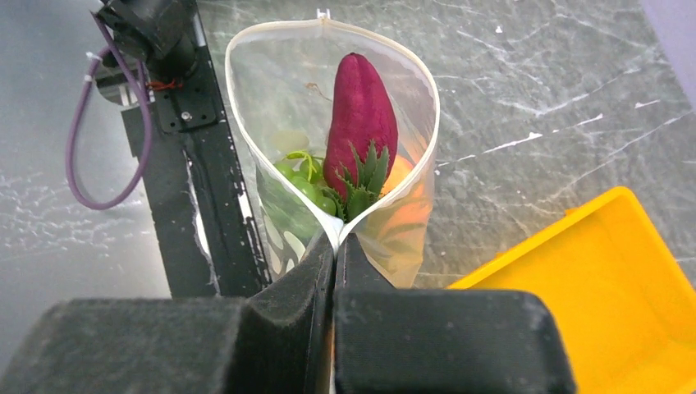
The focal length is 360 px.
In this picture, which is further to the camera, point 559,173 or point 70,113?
point 559,173

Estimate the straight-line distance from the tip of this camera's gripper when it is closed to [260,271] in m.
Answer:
0.326

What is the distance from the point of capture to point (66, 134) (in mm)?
449

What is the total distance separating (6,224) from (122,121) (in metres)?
0.179

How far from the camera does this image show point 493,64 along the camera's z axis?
0.542 metres

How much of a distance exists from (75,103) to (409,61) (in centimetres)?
46.7

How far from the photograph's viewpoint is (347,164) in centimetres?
20.2

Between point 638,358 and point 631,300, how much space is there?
75mm

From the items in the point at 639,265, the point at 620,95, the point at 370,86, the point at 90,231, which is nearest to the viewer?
the point at 370,86

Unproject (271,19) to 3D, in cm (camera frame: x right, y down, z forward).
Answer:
(-12.1, -25.6, 51.4)

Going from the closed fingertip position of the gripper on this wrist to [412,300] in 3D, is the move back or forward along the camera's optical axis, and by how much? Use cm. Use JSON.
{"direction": "back", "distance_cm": 11.6}

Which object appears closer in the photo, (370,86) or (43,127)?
(370,86)

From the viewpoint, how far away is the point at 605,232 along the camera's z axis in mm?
505

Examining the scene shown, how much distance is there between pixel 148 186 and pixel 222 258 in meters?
0.131

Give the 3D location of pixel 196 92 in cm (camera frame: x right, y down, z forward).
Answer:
(-21.0, -13.7, 47.2)

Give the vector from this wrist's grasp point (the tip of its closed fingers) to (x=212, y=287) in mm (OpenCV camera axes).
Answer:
(-168, 94, 283)

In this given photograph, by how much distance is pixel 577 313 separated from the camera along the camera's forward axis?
48.0cm

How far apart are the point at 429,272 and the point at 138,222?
375mm

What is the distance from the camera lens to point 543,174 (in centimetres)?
51.7

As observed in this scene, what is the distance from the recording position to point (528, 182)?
1.678ft

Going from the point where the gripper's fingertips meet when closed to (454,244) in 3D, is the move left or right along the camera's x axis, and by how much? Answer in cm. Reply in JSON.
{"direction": "right", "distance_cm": 14.1}

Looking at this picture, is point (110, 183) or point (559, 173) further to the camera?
point (559, 173)

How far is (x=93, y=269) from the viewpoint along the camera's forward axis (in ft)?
1.388

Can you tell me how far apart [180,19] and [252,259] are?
28.5 centimetres

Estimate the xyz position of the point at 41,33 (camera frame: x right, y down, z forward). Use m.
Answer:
(-0.417, -0.216, 0.470)

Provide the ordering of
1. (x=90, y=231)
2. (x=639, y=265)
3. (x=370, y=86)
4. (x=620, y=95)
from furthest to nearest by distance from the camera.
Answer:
(x=620, y=95) → (x=639, y=265) → (x=90, y=231) → (x=370, y=86)

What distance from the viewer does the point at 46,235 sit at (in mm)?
425
